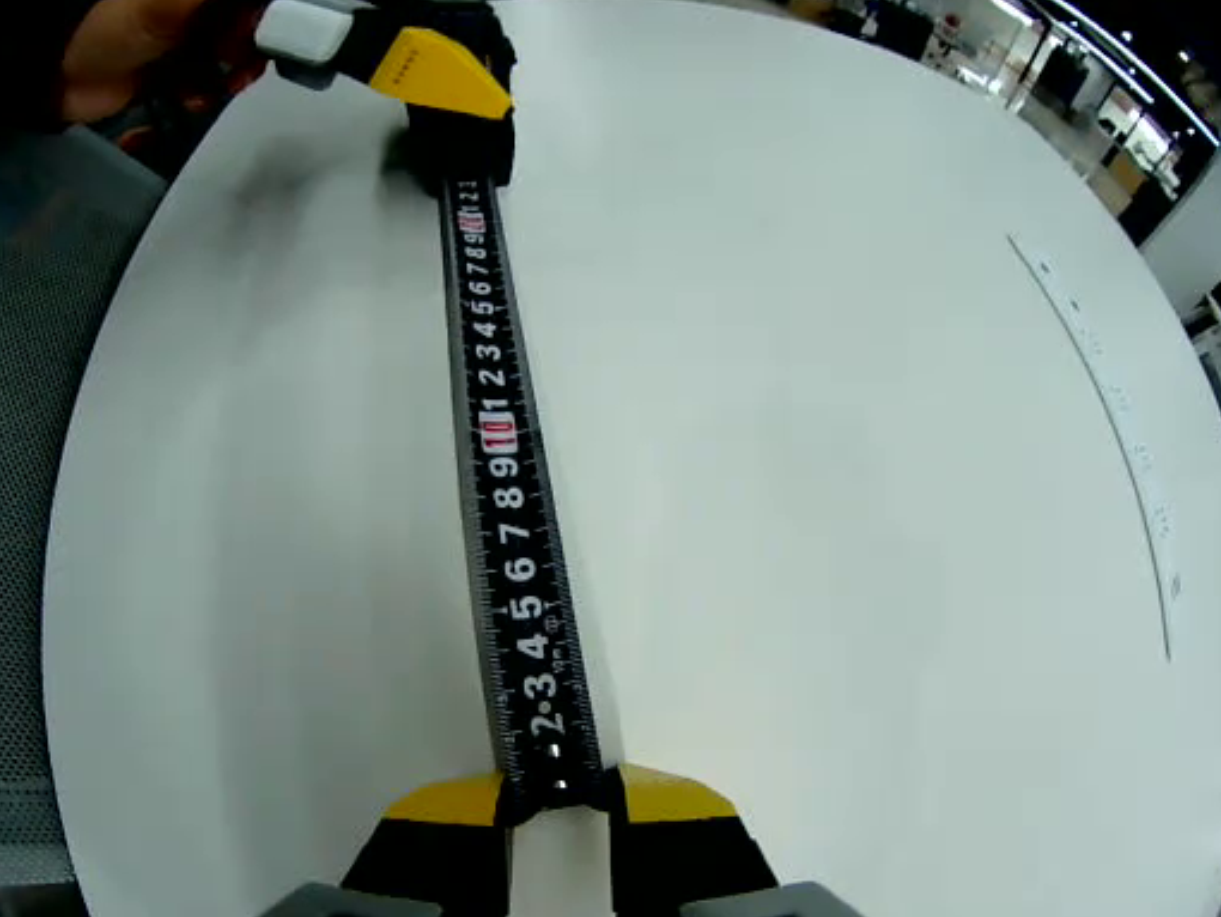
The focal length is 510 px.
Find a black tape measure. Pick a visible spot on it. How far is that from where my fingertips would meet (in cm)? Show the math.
Where the fingertips would meet: at (557, 765), depth: about 12.5 cm
Black tape measure: at (520, 592), depth: about 12.6 cm
Forward = object depth - fingertip depth = 12.6 - 12.5 = 0.1 cm
Right of the fingertips: about -0.9 cm
Down from the fingertips: about -4.7 cm
Distance = sqrt(forward^2 + right^2 + down^2) = sqrt(0.1^2 + (-0.9)^2 + (-4.7)^2) = 4.8 cm
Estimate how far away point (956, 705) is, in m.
0.124
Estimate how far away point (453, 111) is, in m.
0.130
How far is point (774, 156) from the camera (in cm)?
20.0
